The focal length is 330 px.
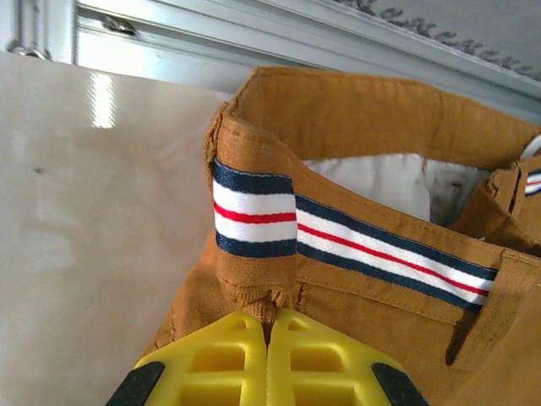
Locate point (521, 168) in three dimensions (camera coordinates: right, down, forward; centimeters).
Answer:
(16.8, -2.4, 21.6)

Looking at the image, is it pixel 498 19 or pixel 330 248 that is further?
pixel 498 19

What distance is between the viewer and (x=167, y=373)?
60mm

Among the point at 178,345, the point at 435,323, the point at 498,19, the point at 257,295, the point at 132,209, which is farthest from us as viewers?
the point at 498,19

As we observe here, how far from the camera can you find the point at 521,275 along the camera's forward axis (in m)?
0.170

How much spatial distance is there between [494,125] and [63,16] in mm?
247

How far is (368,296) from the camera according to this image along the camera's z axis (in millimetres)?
152

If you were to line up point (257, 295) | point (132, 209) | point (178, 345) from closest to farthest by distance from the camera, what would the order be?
1. point (178, 345)
2. point (257, 295)
3. point (132, 209)

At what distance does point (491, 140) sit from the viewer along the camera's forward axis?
0.222 meters

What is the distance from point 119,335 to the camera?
0.131 m

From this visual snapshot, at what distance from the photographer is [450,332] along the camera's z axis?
0.173 meters

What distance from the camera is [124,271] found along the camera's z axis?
0.130 m

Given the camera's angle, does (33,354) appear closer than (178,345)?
No

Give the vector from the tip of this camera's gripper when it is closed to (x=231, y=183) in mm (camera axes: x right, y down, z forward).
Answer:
(-11, -41, 4)

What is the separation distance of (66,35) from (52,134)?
4.3cm

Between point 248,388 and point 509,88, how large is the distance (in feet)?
1.224

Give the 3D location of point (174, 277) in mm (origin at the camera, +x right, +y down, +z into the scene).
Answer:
(-38, 30, 140)

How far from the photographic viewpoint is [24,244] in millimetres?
113

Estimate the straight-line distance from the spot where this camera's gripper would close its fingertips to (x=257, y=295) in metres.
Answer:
0.009

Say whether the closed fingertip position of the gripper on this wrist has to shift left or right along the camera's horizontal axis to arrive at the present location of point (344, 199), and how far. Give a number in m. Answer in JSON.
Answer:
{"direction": "right", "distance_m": 0.033}

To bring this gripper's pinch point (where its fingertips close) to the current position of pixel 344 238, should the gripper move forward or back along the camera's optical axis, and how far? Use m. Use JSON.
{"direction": "forward", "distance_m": 0.051}

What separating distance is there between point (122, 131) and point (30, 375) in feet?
0.310

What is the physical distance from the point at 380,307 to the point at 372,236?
0.116 feet

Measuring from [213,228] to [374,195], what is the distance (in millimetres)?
90

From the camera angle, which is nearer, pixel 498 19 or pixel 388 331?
pixel 388 331

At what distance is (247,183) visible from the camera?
97mm

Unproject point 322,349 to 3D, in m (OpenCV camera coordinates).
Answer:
(0.012, 0.031, 0.071)
